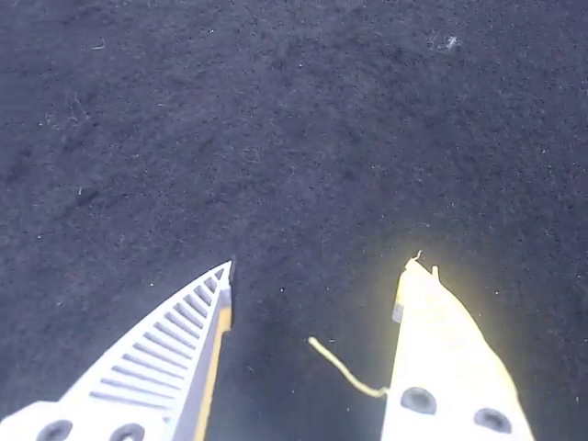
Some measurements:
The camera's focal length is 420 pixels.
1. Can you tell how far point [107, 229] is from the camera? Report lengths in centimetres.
15.7 centimetres
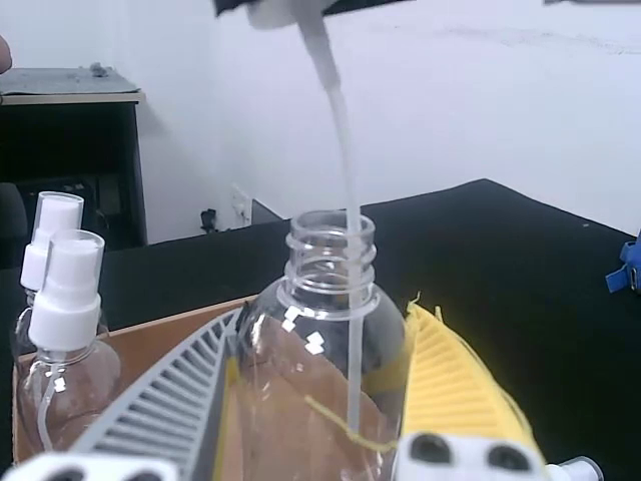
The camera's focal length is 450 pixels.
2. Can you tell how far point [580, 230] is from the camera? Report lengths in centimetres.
60.4 centimetres
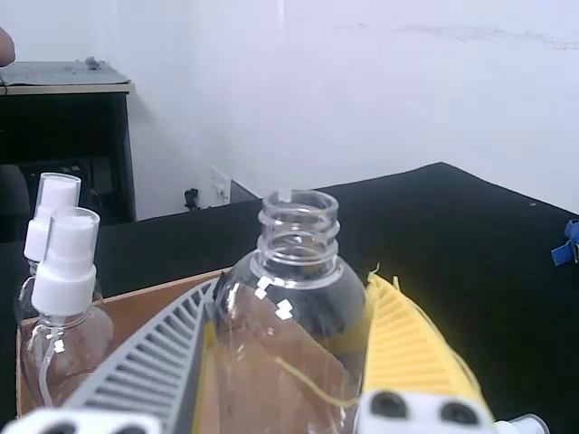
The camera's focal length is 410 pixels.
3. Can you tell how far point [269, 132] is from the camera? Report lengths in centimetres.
125.5 centimetres
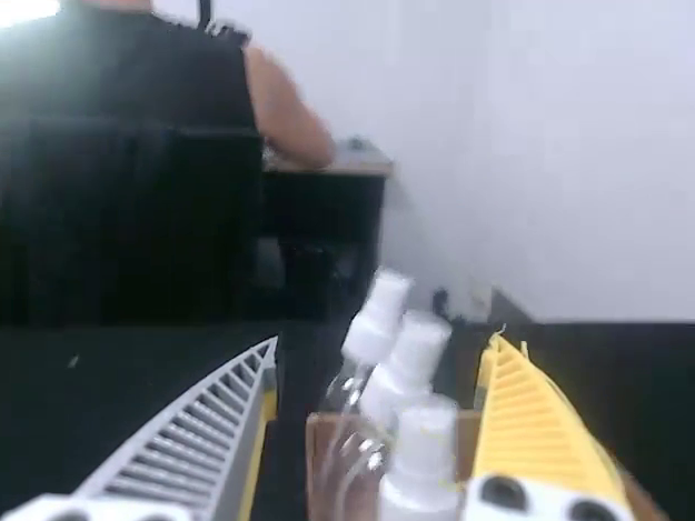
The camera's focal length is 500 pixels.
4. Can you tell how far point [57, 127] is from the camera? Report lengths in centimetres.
51.3 centimetres
